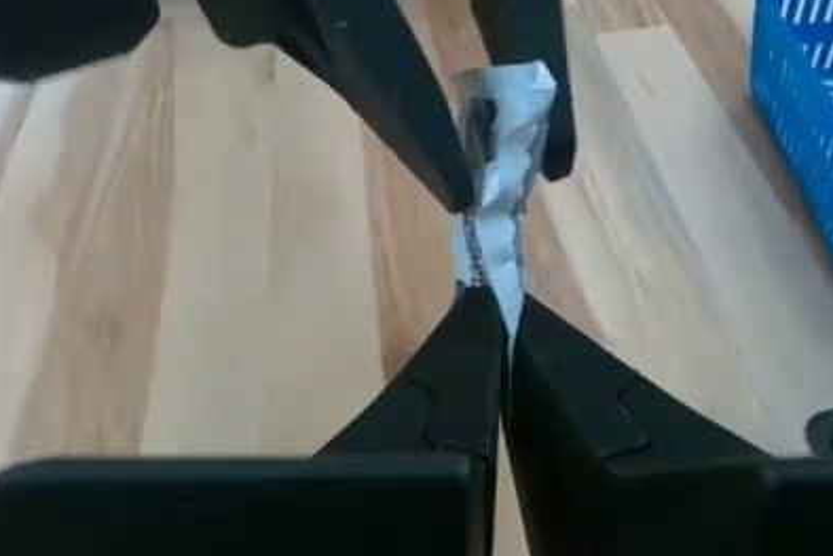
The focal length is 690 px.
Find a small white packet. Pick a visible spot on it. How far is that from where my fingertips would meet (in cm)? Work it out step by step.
Where the fingertips would meet: pixel (496, 314), depth ≈ 10.9 cm
Small white packet: pixel (504, 91), depth ≈ 9.7 cm
Ahead = object depth − fingertip depth = 9.7 − 10.9 = -1.2 cm
Right of the fingertips ≈ 0.0 cm
Down from the fingertips ≈ -3.3 cm
Distance = √(ahead² + right² + down²) = √((-1.2)² + 0.0² + (-3.3)²) = 3.5 cm
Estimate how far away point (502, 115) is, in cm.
9.7
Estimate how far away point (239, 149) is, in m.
0.334
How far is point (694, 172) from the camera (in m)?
0.304
